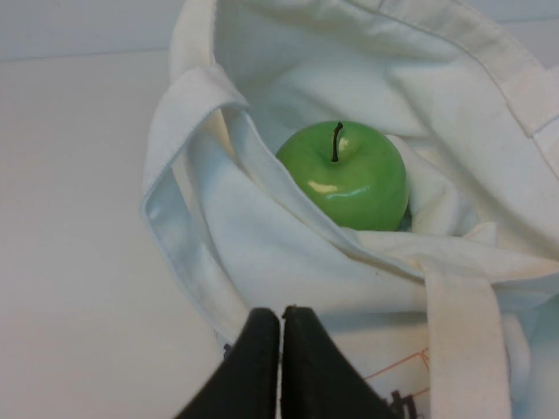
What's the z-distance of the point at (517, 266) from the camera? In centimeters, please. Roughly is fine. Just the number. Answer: 24
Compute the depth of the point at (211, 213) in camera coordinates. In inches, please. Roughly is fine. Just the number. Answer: 9
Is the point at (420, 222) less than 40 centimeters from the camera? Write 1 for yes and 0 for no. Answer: 1
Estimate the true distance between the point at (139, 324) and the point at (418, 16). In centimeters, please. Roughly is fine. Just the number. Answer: 23
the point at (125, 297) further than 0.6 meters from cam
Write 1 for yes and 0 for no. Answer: 0
